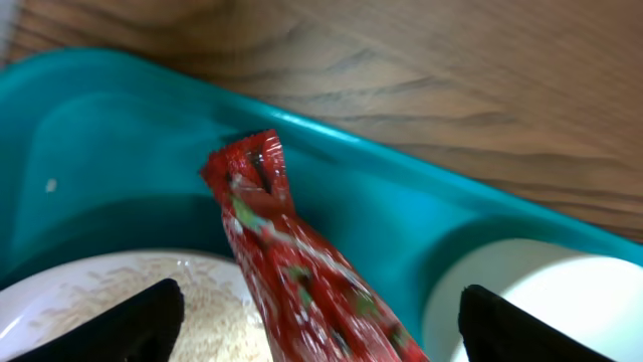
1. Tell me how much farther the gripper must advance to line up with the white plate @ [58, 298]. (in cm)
3.0 centimetres
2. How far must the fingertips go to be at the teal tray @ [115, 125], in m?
0.107 metres
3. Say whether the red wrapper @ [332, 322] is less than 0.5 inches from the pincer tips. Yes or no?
No
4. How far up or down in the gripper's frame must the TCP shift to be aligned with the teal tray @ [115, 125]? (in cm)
Up 3.5 centimetres
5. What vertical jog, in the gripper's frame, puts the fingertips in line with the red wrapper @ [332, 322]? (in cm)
Down 2.5 centimetres
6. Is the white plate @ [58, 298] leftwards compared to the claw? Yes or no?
Yes
